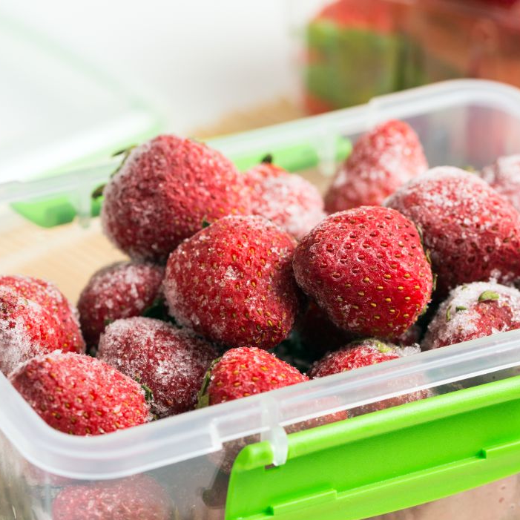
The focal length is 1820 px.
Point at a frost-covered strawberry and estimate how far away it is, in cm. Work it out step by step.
Position in the image: (169, 195)
Opposite edges: (103, 225), (235, 166)
Apparent span = sqrt((235 - 103)**2 + (225 - 166)**2) = 145 px
Actual span ~ 3.6 cm
Depth = focal length * actual span / apparent span = 1820 * 3.6 / 145 = 45.2 cm
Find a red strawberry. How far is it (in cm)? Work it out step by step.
Position in the image: (250, 383)
Opposite edges: (205, 380), (346, 412)
Apparent span = sqrt((346 - 205)**2 + (412 - 380)**2) = 145 px
Actual span ~ 3.2 cm
Depth = focal length * actual span / apparent span = 1820 * 3.2 / 145 = 40.2 cm
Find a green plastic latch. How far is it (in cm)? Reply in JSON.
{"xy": [401, 456], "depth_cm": 40.5}
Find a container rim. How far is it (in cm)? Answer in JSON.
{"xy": [317, 392], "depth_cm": 39.3}
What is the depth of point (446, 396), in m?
0.40
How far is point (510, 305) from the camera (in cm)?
43.2
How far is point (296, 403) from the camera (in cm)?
39.1
